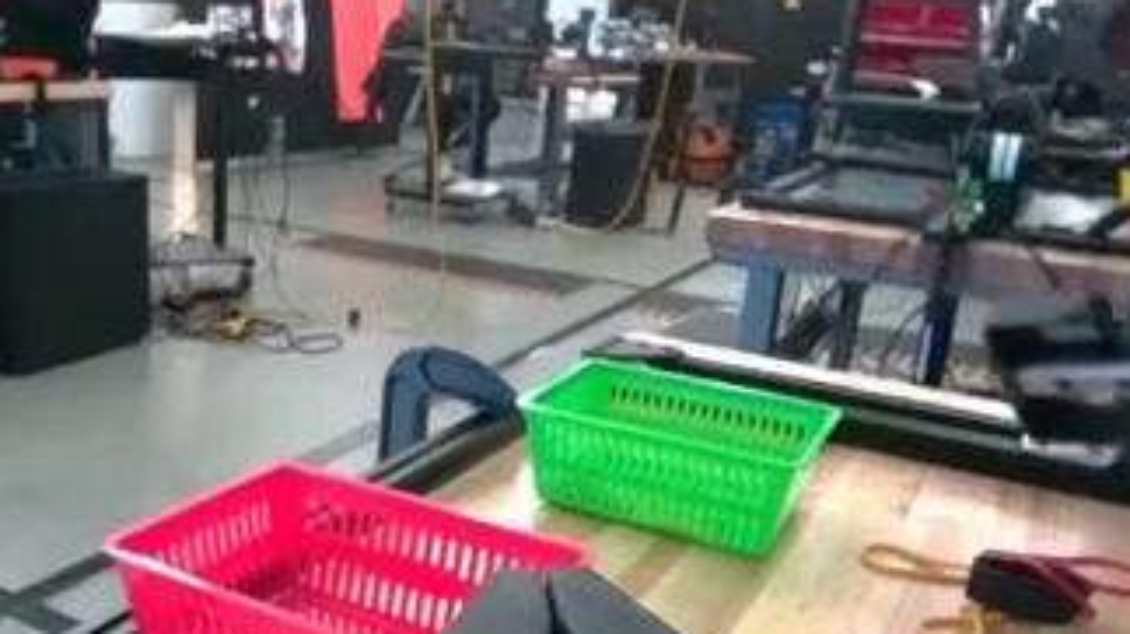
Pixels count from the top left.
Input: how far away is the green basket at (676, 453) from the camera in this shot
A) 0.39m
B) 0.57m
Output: B)
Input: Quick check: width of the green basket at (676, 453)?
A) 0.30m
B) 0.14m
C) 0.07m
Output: B)
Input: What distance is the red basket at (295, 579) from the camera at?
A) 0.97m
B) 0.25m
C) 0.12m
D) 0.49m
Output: D)
